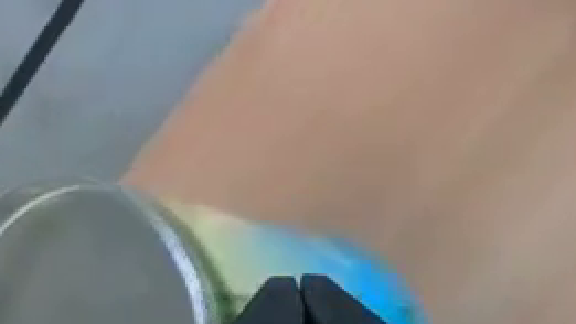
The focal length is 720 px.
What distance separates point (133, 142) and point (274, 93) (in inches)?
53.38

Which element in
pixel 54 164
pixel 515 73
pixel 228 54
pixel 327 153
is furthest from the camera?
pixel 54 164

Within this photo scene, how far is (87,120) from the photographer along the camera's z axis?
1615mm

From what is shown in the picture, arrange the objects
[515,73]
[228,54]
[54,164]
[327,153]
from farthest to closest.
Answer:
[54,164], [228,54], [327,153], [515,73]

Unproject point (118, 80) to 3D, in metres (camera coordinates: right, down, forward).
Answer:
(-0.386, -0.184, 1.594)

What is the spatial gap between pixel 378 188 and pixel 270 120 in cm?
4.2

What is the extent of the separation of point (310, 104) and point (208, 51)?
129.8 centimetres

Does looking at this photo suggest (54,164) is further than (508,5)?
Yes

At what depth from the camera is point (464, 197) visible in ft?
0.609

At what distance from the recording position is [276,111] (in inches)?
8.58

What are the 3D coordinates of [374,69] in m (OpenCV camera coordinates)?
(0.024, -0.026, 0.205)

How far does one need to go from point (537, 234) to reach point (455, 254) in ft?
0.066

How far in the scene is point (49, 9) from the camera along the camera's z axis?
5.764 ft

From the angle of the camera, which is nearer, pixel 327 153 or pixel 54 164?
pixel 327 153

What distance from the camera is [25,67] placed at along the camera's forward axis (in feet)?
5.770

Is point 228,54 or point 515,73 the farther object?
point 228,54

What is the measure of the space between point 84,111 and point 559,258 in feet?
5.100

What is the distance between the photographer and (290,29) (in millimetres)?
221

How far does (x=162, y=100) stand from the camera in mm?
1520

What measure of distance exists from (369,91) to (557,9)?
0.052 m

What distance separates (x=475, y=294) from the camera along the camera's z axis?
0.179 metres

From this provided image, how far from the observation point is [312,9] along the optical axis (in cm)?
21.9

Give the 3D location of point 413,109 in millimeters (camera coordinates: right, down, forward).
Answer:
(33, -14, 197)
